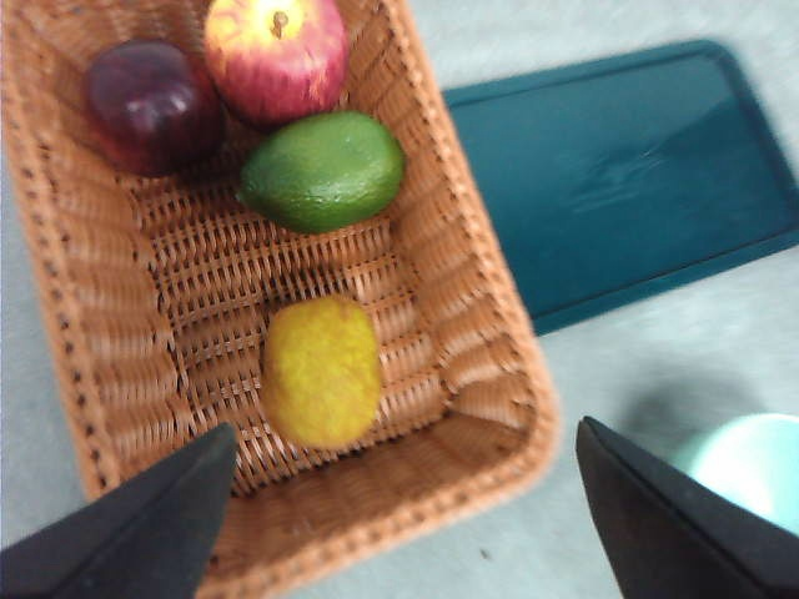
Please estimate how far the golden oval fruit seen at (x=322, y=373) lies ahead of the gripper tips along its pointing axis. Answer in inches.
I'd say 4.6 in.
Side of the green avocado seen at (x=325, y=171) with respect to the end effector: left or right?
Hmm, left.
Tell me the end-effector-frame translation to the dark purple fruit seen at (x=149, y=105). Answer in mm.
You'd move 115 mm left, 64 mm up and 159 mm forward.
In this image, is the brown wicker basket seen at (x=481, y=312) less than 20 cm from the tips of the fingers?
yes
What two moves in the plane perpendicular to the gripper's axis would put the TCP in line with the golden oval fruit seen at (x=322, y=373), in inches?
To line the gripper up with the golden oval fruit seen at (x=322, y=373) in its own frame, it should move 1.5 in left and 1.8 in down.
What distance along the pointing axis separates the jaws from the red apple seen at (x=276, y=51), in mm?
Something like 177 mm.
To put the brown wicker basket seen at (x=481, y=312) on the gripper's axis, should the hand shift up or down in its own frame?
Shift down.
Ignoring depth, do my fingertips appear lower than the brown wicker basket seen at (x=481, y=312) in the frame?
Yes.
